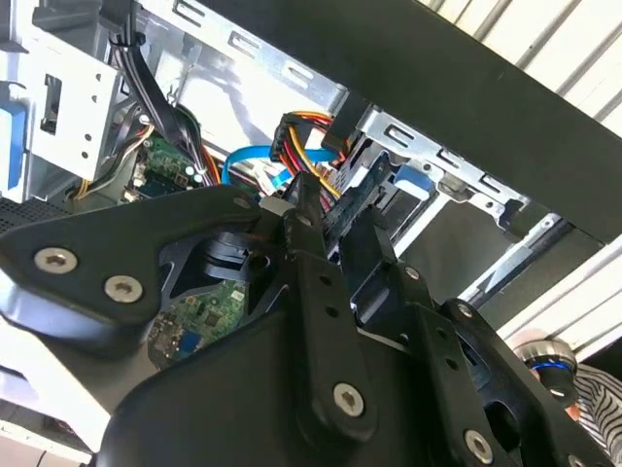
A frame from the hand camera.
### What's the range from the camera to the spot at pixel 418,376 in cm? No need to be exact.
9 centimeters

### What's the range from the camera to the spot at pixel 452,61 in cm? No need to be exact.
13 centimeters

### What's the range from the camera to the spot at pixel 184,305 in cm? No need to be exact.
45 centimeters

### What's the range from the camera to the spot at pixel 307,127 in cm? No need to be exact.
18 centimeters

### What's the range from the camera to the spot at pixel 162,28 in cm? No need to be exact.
24 centimeters

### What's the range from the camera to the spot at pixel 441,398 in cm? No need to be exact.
8 centimeters

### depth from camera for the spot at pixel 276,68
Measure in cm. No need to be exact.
15 centimeters

